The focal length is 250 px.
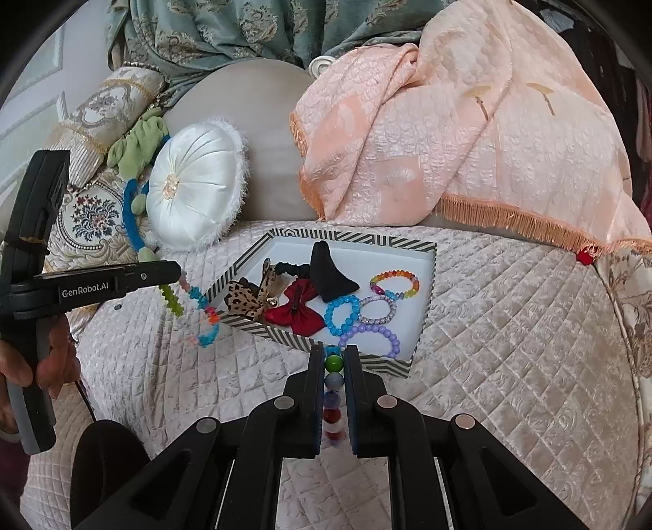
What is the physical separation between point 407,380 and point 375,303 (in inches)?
4.96

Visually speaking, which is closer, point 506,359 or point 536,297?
point 506,359

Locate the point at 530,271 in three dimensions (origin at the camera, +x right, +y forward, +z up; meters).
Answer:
(0.352, 0.333, 0.031)

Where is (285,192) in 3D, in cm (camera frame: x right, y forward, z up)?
(-11.3, 62.1, 25.5)

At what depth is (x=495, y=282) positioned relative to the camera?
33.4 cm

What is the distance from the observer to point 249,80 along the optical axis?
0.49 meters

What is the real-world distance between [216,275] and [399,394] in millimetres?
418

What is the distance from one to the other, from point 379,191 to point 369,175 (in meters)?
0.04

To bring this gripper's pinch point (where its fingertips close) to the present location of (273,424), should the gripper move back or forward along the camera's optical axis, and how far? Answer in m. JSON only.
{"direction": "back", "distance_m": 0.067}

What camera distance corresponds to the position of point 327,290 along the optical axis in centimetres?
35.5

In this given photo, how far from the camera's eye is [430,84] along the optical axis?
14.87 inches

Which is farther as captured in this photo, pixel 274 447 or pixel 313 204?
pixel 313 204

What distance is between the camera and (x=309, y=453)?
6.2 cm

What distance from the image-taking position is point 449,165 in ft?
1.23

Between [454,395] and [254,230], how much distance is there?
1.892ft

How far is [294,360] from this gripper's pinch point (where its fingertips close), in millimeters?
186

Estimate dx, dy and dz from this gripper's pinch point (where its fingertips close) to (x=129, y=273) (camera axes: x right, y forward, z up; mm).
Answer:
(-137, 4, 47)

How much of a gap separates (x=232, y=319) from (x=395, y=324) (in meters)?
0.22

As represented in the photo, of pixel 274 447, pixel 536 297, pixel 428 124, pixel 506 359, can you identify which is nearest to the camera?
pixel 274 447

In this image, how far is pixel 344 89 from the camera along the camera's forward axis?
1.332ft

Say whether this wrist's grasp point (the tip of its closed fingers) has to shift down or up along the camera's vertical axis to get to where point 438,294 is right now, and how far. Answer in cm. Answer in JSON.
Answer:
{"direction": "up", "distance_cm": 3.0}

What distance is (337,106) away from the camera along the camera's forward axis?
1.374 ft

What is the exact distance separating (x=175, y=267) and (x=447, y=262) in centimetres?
39.1

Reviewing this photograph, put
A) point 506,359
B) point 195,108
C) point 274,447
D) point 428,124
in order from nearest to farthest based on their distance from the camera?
point 274,447 → point 506,359 → point 428,124 → point 195,108

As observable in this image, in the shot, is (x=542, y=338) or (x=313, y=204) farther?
(x=313, y=204)

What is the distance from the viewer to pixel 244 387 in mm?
278

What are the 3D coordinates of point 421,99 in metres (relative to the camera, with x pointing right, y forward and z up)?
(0.191, 0.378, 0.387)
